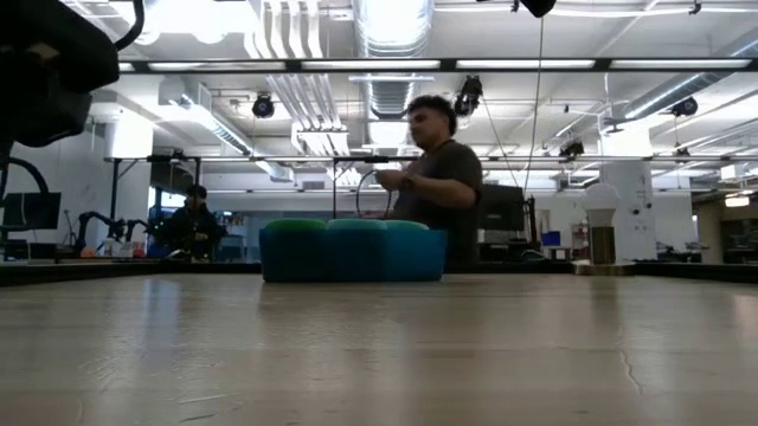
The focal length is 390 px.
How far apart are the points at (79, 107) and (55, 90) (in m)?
0.017
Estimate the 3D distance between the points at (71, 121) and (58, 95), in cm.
1.8
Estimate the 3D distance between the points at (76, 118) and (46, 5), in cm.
10.3
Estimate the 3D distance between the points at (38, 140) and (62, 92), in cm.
4.6
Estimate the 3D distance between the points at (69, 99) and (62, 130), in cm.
2.5
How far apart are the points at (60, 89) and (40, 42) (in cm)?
8.3
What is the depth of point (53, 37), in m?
0.174
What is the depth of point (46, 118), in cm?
25.5
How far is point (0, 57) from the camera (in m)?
0.181
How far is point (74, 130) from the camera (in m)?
0.265
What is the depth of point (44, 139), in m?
0.270
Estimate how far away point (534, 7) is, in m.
0.435
